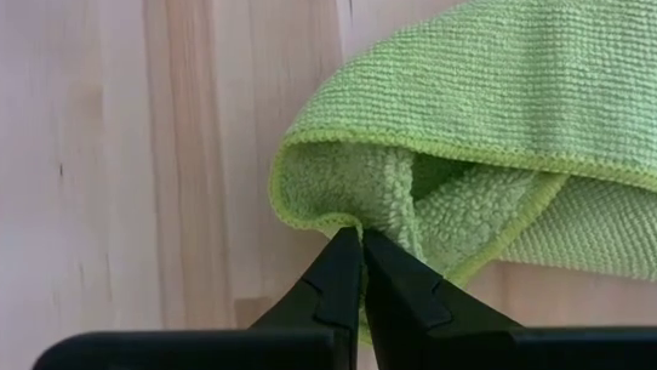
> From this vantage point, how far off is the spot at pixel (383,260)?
approx. 8.5cm
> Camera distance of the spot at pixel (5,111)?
approx. 14.2cm
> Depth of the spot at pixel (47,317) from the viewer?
approx. 13.6cm
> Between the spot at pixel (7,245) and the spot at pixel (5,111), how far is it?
approx. 4.8cm
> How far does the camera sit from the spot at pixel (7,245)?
approx. 13.9cm
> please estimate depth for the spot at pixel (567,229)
approx. 12.0cm
